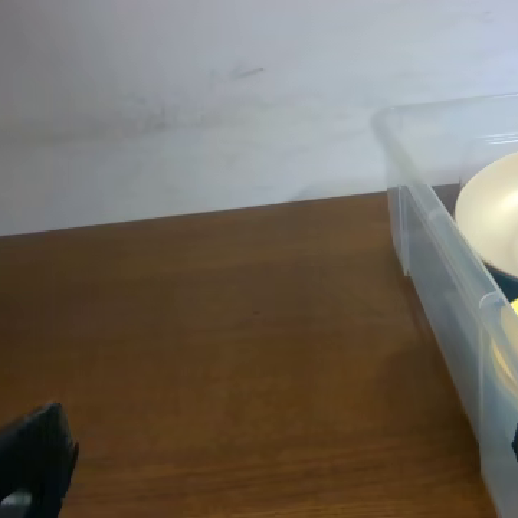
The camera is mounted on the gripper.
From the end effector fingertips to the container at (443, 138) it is 16 inches.
